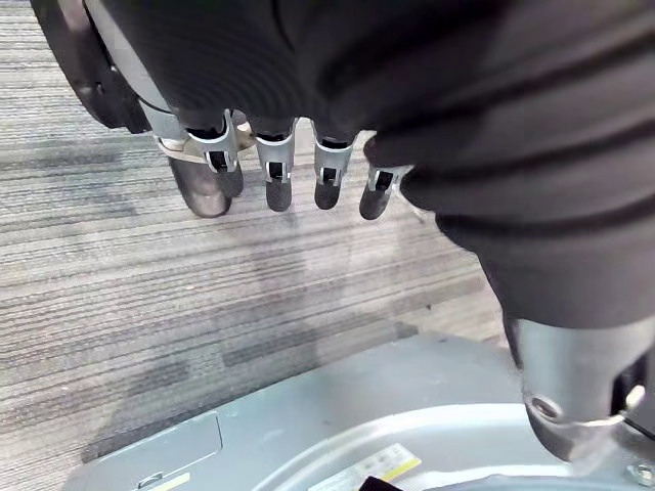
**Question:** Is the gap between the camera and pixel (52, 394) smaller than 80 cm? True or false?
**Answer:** True

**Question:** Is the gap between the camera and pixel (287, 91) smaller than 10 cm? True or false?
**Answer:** True

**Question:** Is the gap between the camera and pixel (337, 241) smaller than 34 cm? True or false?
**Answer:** False

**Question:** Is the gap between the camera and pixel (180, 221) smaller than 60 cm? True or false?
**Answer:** True

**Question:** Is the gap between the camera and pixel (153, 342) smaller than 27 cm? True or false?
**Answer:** False

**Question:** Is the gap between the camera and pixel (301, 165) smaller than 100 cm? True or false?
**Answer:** True

